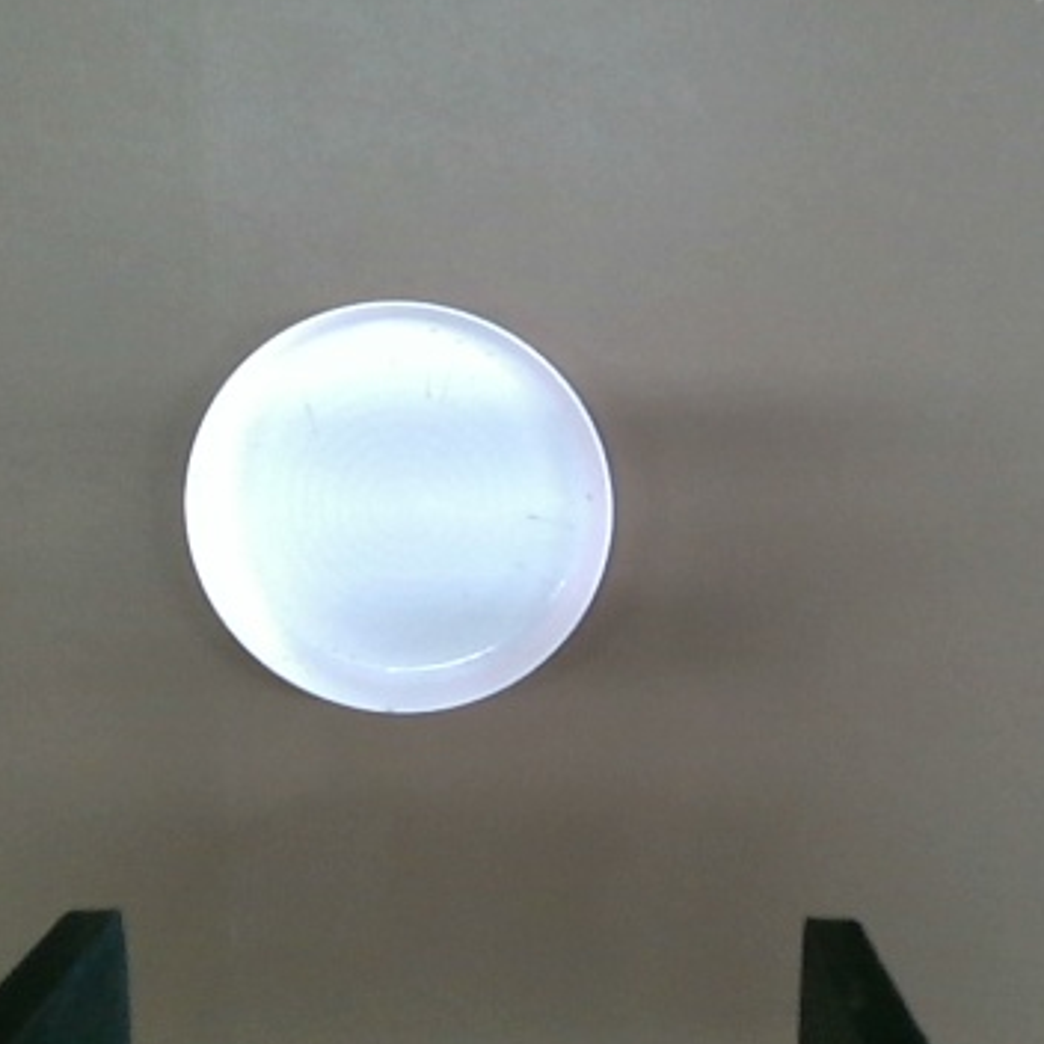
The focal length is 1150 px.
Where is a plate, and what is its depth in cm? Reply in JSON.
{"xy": [398, 490], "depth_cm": 51.4}
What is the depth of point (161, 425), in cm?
50.6
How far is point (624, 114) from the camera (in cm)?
48.2
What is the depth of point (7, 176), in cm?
47.6
